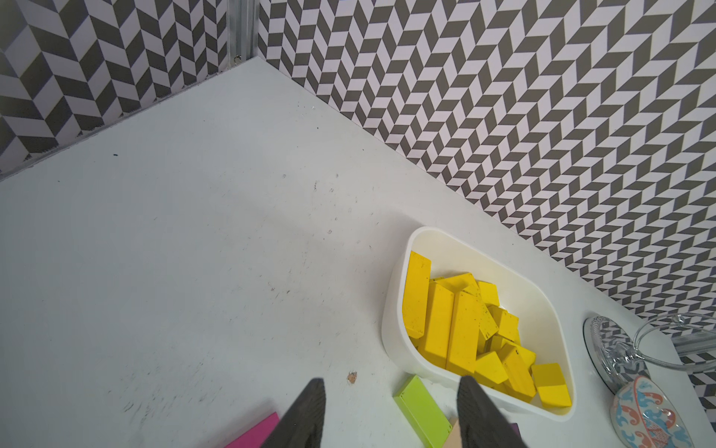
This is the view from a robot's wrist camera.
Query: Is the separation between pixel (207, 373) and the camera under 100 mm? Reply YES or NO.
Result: NO.
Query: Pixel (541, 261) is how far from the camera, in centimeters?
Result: 55.2 cm.
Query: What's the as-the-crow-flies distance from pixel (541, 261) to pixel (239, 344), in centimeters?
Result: 58.4 cm.
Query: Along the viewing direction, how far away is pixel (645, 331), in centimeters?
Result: 60.5 cm.
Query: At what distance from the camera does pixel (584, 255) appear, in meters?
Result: 0.555 m.
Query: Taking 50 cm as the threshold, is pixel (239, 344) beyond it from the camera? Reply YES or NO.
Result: NO.
